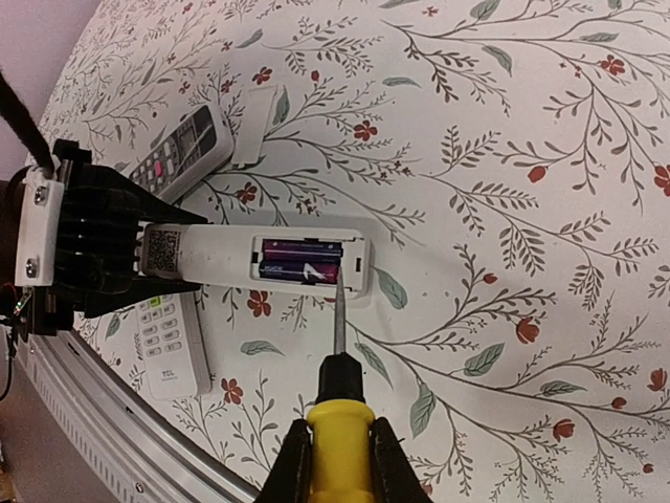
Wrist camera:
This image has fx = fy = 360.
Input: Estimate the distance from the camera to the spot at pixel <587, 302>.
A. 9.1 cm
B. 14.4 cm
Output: B
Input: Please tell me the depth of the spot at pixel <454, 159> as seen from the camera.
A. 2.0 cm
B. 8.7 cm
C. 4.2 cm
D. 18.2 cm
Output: D
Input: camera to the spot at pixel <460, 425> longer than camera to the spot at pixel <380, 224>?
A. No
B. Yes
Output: A
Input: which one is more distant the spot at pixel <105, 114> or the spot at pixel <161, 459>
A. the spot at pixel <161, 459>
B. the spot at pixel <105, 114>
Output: B
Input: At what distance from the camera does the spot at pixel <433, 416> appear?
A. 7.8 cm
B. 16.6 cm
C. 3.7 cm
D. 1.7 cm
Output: B
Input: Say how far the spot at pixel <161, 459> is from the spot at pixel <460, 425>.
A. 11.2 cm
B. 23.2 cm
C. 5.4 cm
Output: B
